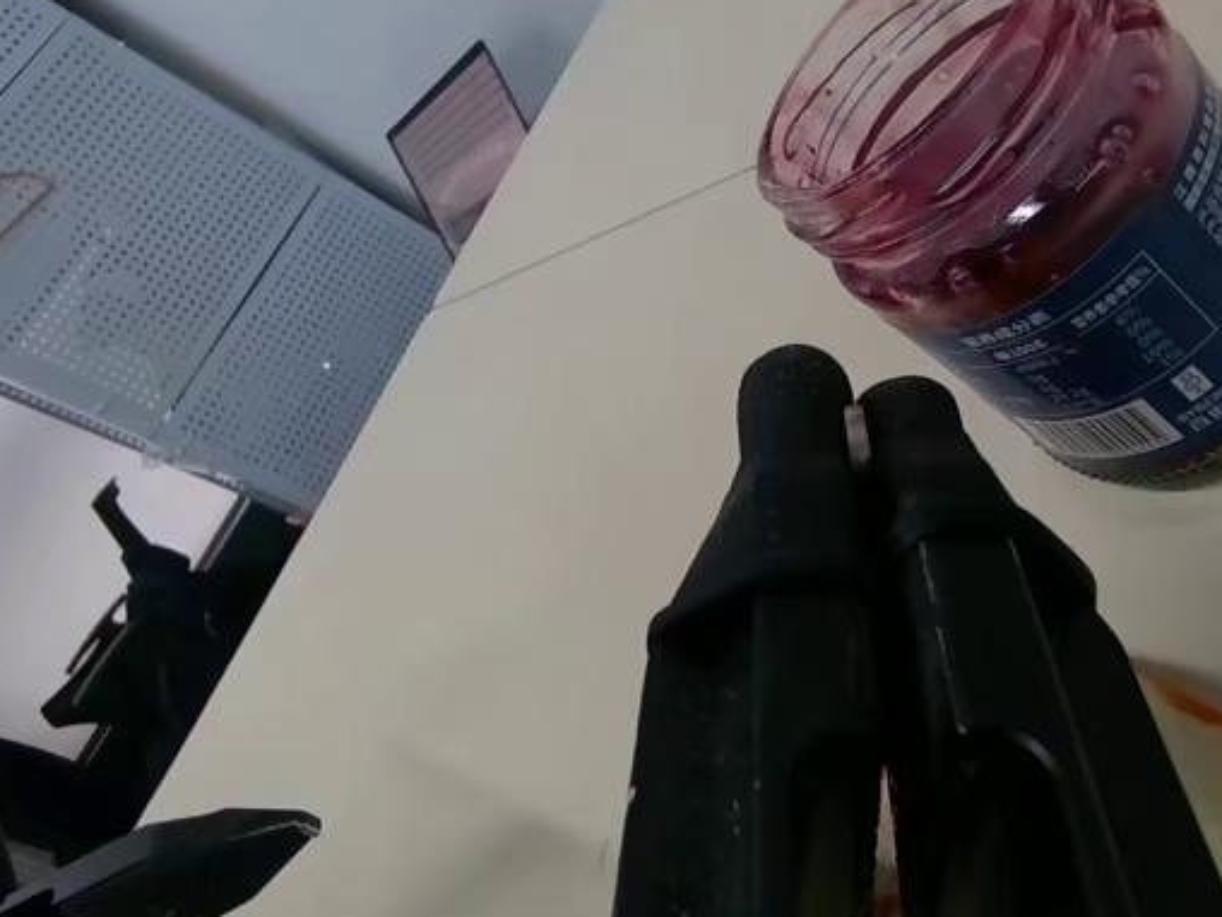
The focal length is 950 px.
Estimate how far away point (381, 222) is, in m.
1.52
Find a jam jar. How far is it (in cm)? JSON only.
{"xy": [1016, 164], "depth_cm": 11.4}
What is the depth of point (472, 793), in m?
0.28
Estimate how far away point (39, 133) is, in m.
1.26
